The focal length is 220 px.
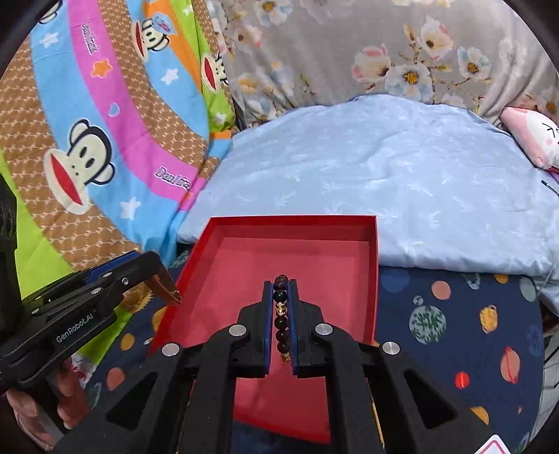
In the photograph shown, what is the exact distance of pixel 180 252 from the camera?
1.392 feet

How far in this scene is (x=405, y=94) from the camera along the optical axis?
663mm

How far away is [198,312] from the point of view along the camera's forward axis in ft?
0.910

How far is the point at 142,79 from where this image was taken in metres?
0.429

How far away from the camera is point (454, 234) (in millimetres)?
239

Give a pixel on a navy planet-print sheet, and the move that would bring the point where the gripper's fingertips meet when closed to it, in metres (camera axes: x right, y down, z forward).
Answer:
[454,314], offset (0.214, 0.062, 0.061)

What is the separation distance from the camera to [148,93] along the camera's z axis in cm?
46.0

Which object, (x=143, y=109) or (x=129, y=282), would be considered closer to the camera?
(x=129, y=282)

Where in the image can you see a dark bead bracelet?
(281, 327)

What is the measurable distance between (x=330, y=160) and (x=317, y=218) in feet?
0.889

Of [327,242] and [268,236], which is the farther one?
[268,236]

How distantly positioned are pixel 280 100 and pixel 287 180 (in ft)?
2.294

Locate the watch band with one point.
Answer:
(169,292)

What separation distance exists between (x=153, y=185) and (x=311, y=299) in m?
0.459

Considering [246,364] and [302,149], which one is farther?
[302,149]

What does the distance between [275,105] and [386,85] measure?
0.540 meters

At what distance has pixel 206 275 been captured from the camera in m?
0.313

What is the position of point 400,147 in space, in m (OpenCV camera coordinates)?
(0.309, -0.227, 0.465)

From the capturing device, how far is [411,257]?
0.800 ft

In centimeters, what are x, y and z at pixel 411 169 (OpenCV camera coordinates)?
(27.5, -13.7, 38.0)
